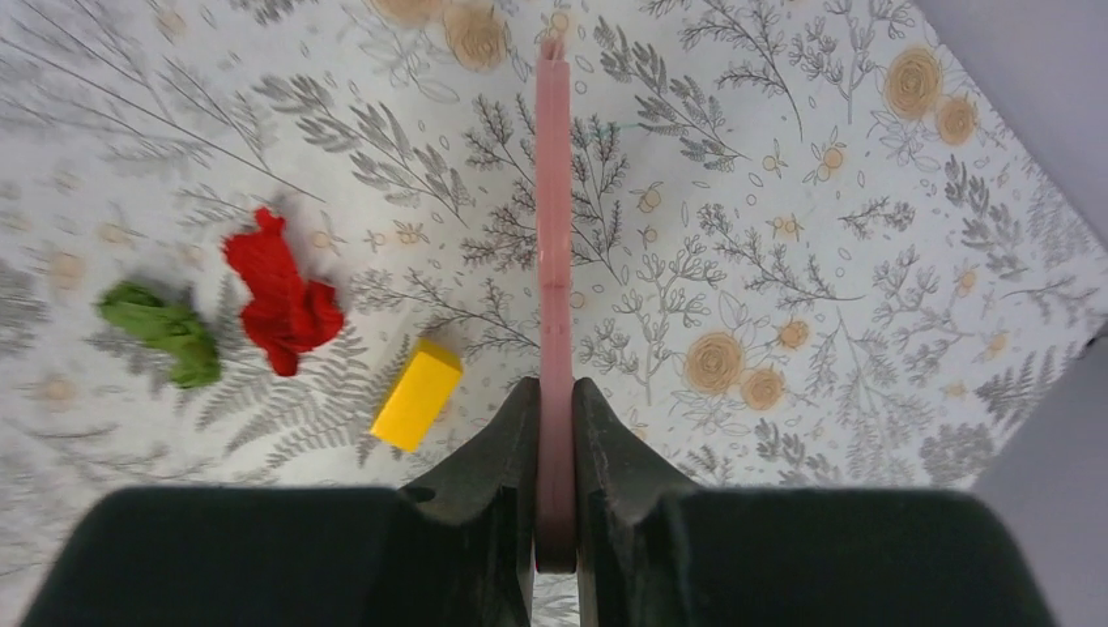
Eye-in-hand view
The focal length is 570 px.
To make the green paper scrap seen at (167, 325) bump the small yellow brick seen at (429, 379) by a sideways shove, should the shove go rightward or leftward, as the camera sees it?
Rightward

If I nudge the small yellow brick seen at (429, 379) closer to the green paper scrap seen at (167, 325), which way does it travel in the photo, right or left?
Left

Would a gripper entering from the left border of the photo reach the red scrap seen at (290, 314) sooner than one entering from the right border?
Yes

Which side of the image centre has room free of the red scrap seen at (290, 314), right or left?
Right

